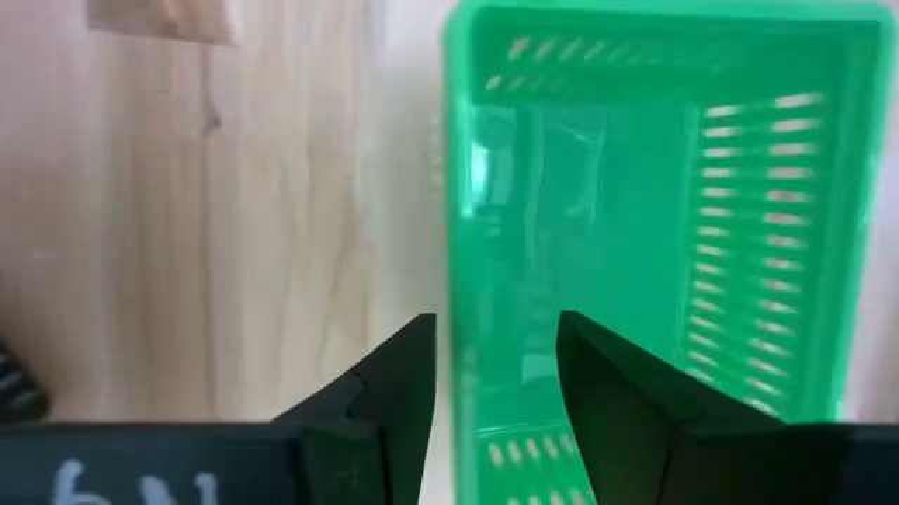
**If the hand keeps moving straight where it points, how far until the fingertips are level with the green basket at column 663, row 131?**
8.9cm

**What move in the plane at right angles to the fingers makes the tool tip face the green basket head-on?**
right: 7.3cm / up: 3.9cm

